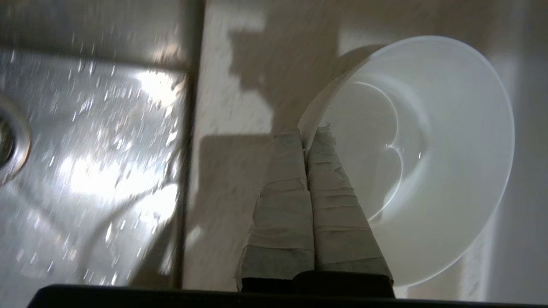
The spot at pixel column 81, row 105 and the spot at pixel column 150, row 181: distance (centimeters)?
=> 11.8 cm
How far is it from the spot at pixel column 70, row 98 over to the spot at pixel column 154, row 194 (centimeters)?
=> 14.7 cm
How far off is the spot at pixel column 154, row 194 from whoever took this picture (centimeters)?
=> 34.1 cm
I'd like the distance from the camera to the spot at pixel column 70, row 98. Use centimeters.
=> 31.6 cm
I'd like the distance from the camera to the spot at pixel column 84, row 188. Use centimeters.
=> 32.5 cm
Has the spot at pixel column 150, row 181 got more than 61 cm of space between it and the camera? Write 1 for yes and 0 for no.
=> 0
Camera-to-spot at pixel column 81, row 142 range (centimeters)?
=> 32.1 cm
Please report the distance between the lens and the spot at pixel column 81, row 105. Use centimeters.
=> 31.8 cm
